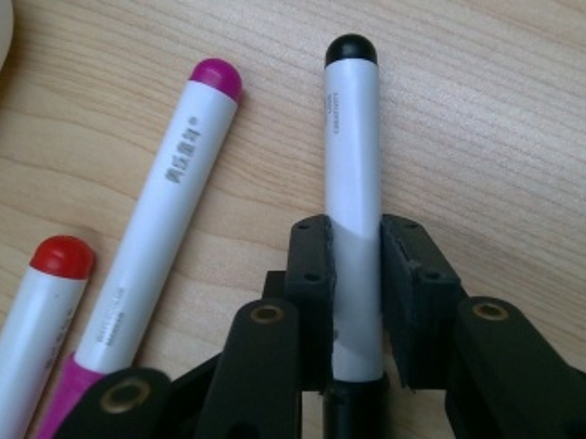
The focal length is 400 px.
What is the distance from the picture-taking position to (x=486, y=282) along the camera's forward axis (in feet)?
0.346

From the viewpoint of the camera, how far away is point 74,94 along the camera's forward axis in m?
0.131

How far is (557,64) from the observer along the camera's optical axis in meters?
0.107

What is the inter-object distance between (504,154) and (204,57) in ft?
0.308

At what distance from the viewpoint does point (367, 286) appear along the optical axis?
84 mm

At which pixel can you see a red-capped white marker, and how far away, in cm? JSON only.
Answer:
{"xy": [33, 321], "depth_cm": 11.2}

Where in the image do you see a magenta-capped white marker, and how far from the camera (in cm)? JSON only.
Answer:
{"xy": [165, 191], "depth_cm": 11.1}

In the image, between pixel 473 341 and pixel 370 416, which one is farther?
pixel 370 416

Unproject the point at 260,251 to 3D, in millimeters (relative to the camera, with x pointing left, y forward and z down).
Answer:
(9, 116, 9)

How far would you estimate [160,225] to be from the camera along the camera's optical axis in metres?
0.111

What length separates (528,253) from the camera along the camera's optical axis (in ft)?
0.342

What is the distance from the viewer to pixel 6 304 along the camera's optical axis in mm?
128

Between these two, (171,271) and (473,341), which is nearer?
(473,341)

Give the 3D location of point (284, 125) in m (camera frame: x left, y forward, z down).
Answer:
(0.002, 0.119, -0.028)

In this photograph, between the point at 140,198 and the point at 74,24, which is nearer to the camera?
the point at 140,198

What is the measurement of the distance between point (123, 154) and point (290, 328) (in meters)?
0.089

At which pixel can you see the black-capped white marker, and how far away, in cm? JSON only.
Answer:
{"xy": [350, 183], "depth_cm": 8.6}

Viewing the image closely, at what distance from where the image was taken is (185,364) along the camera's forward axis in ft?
0.383

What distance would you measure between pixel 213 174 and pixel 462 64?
80 mm

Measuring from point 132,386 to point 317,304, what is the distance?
0.031m
